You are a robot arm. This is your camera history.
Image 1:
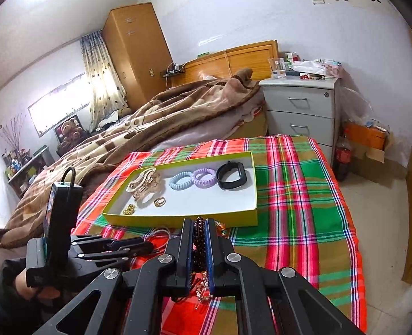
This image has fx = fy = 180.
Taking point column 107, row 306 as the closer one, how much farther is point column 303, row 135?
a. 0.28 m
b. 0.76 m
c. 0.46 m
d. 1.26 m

b.

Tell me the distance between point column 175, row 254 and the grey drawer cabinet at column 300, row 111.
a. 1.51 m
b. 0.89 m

b.

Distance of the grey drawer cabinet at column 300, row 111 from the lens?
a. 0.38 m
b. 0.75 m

b.

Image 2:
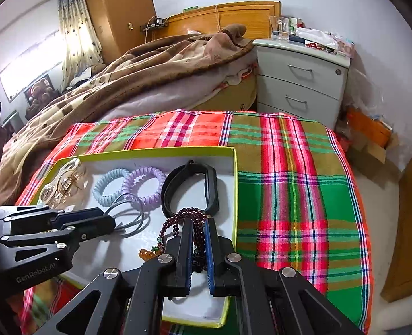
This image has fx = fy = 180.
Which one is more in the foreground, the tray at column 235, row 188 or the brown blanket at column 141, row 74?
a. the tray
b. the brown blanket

a.

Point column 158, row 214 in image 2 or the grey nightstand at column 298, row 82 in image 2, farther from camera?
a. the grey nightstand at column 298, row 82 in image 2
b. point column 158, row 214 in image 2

a.

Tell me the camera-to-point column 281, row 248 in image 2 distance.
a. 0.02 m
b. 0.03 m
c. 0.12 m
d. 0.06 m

c.

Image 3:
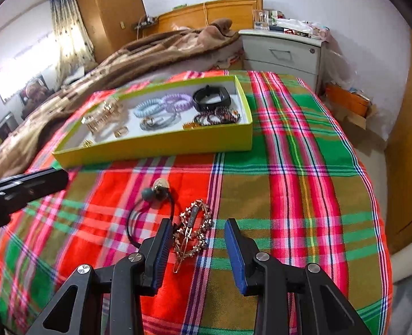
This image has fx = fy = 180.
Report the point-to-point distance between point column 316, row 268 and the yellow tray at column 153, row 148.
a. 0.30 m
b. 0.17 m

b.

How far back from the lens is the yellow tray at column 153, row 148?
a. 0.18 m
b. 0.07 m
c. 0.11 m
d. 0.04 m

a.

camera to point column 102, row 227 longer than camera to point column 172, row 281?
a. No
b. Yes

b.

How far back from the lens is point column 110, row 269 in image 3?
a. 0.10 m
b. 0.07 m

b.

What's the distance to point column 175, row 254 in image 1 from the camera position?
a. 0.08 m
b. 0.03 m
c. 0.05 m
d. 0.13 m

a.

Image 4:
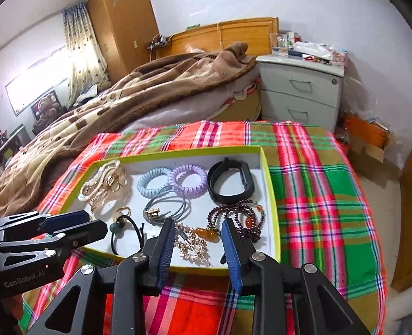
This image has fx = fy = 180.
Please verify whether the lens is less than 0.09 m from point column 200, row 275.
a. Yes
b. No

b.

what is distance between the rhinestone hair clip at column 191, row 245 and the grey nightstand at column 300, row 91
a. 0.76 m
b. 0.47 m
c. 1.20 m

a.

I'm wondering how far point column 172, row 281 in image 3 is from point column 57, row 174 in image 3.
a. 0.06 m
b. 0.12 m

b.

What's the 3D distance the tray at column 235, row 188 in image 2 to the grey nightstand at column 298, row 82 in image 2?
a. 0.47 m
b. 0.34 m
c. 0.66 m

c.

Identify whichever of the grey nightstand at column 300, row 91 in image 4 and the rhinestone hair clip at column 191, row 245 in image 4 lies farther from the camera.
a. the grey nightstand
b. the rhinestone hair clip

a.

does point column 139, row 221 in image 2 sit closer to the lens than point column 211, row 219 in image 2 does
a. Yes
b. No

b.

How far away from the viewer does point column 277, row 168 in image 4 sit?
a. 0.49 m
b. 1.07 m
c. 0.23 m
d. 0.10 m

c.

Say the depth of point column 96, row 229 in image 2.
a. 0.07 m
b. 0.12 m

b.

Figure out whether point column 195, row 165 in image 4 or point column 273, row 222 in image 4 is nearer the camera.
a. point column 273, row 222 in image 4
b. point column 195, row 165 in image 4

a.

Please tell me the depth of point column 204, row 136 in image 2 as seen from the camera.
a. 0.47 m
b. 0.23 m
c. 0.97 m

b.

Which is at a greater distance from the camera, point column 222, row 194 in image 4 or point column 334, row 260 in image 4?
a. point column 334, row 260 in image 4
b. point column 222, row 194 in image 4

b.

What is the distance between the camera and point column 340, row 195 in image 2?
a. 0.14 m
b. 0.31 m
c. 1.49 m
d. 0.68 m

a.

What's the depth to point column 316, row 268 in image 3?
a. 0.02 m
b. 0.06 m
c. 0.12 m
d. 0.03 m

b.

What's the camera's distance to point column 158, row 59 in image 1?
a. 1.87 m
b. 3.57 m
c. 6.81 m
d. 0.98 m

a.

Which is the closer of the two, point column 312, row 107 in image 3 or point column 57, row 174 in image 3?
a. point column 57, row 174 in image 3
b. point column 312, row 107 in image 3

a.

